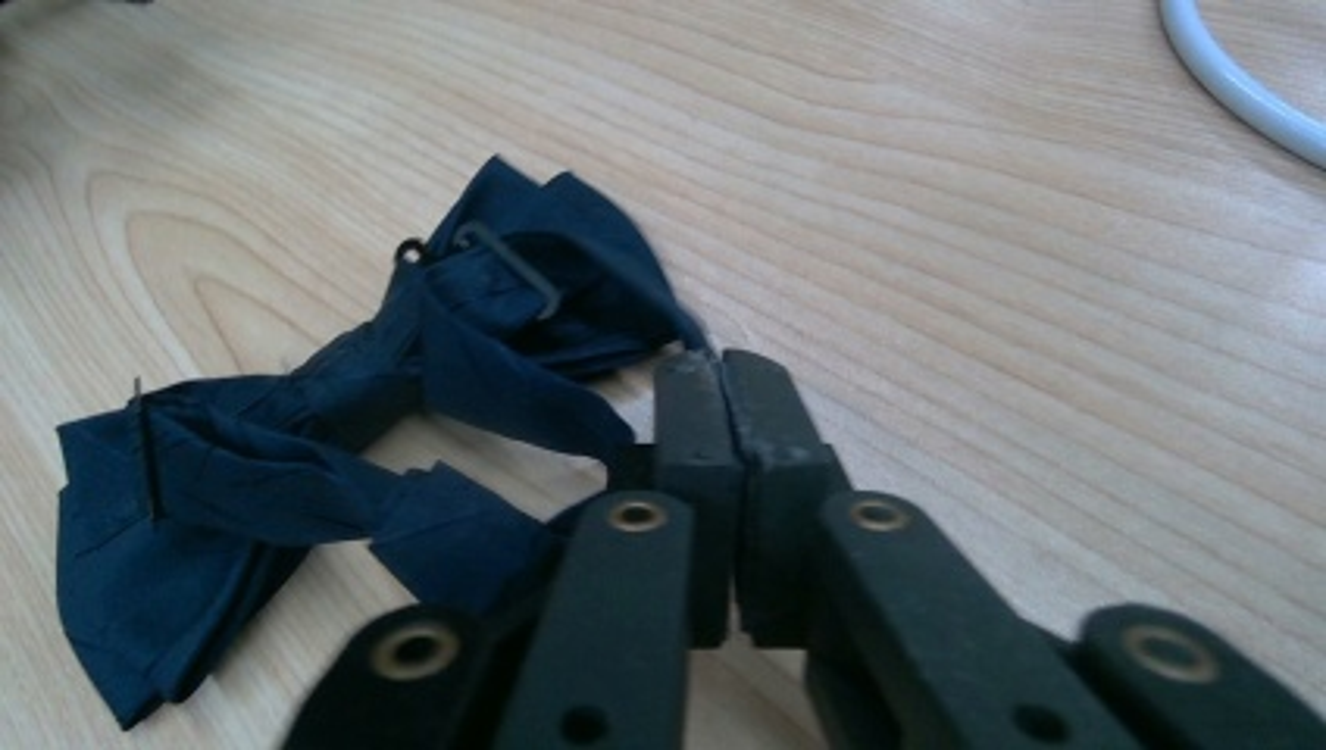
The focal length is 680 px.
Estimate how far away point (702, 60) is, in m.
0.166
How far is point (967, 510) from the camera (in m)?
0.100
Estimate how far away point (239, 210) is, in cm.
16.8
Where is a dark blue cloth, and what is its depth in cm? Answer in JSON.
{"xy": [526, 257], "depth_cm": 11.5}
